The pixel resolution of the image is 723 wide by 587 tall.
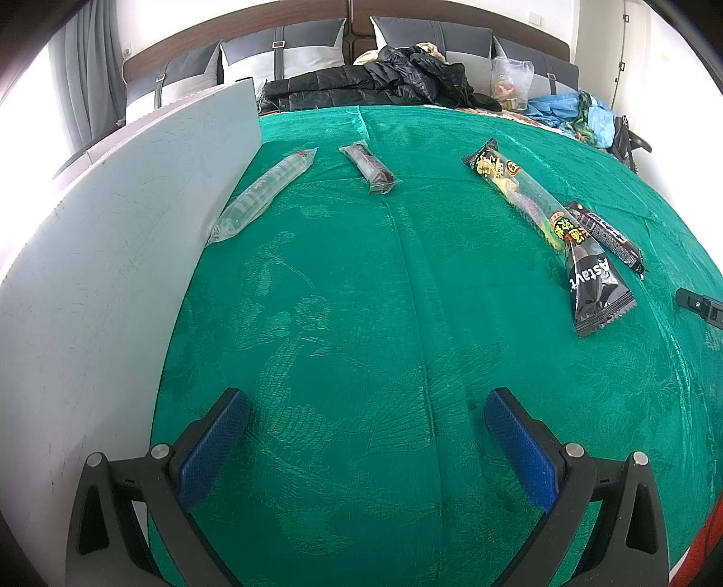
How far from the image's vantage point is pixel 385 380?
11.8 cm

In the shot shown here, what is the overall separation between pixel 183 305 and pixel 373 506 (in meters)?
0.15

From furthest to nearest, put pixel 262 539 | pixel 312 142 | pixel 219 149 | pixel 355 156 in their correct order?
pixel 312 142, pixel 355 156, pixel 219 149, pixel 262 539

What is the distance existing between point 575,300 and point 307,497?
174 millimetres

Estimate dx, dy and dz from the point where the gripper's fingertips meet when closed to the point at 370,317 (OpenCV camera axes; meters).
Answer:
(0.003, -0.031, 0.007)

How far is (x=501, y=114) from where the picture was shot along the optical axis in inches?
30.52

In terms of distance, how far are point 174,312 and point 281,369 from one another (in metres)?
0.08

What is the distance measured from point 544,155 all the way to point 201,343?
473mm

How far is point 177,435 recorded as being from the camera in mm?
99

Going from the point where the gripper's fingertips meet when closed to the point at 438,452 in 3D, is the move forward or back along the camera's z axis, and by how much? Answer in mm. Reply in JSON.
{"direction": "back", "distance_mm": 33}

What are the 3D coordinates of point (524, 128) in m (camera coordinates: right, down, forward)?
(0.325, -0.372, 0.410)

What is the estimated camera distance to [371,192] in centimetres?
20.7

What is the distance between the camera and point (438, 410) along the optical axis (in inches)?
4.28

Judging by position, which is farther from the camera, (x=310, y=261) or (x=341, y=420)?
(x=310, y=261)

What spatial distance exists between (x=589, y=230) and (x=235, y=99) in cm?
36.3

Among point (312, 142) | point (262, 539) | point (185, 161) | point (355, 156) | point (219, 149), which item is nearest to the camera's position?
point (262, 539)

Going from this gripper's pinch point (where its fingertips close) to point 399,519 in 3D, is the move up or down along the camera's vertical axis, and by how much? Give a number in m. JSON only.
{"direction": "down", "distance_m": 0.043}

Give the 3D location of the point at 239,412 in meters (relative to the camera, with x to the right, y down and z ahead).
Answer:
(-0.051, 0.041, 0.099)

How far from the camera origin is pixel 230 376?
0.388 feet

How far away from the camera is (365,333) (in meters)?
0.13

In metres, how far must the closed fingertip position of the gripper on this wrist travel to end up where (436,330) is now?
0.04

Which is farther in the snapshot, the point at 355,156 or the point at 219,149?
the point at 355,156

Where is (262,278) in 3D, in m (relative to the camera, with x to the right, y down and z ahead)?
(-0.061, -0.019, 0.155)

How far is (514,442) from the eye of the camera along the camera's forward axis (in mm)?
80

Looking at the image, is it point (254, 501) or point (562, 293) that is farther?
point (562, 293)

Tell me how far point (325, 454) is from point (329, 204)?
172 mm

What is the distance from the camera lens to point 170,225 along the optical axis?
0.13 meters
